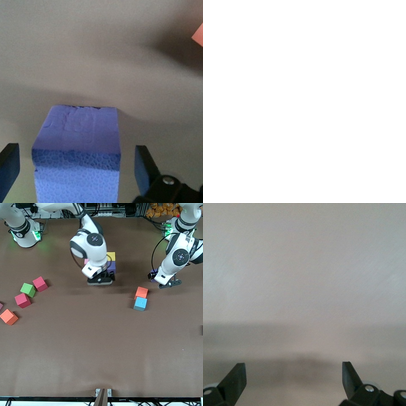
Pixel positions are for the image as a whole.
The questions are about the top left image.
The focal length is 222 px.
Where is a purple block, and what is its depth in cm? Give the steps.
Location: (76, 132)
Edges: (32, 157), (120, 157)
Size in pixels = 120 - 32 = 88 px
Physical size ≈ 5.9 cm
Depth = focal length * physical size / size in pixels = 222 * 5.9 / 88 = 14.9 cm
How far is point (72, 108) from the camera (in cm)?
19.6
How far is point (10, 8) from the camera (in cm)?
17.1
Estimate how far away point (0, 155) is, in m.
0.132
